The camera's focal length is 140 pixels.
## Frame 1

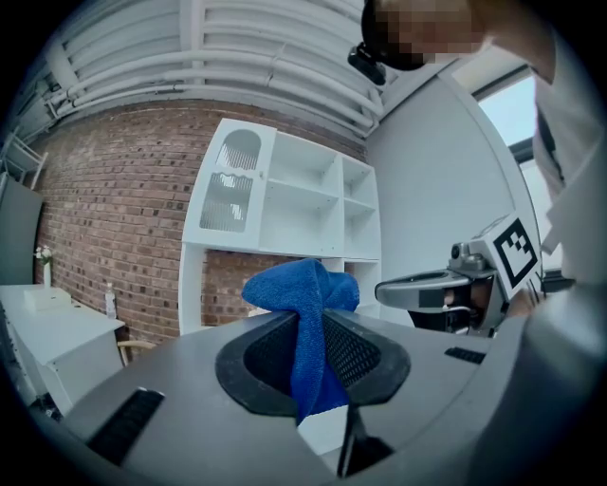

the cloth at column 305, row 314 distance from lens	0.09 meters
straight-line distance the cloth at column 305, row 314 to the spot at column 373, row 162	1.67 meters
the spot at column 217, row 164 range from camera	0.51 meters
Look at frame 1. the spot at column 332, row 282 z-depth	0.12 meters
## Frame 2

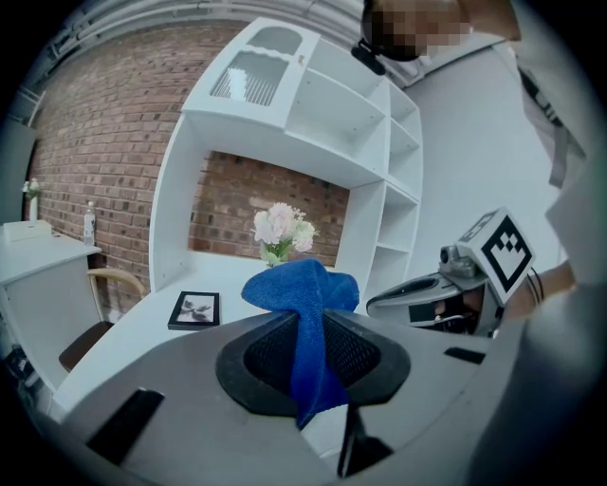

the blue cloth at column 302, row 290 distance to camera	0.09 meters
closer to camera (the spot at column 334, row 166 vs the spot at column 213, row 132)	The spot at column 213, row 132
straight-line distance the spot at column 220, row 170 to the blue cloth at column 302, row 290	0.69 meters
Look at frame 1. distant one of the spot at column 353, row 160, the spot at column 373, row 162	The spot at column 373, row 162
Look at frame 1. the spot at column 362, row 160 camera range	1.33 meters
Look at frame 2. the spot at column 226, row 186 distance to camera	0.57 meters
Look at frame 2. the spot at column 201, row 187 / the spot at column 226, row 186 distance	0.11 meters
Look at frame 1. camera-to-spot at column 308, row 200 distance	0.79 meters
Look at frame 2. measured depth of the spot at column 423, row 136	0.82 meters
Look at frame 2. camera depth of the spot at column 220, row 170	0.54 meters
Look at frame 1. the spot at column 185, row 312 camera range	0.44 meters
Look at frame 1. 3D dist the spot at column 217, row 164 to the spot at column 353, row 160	0.77 meters
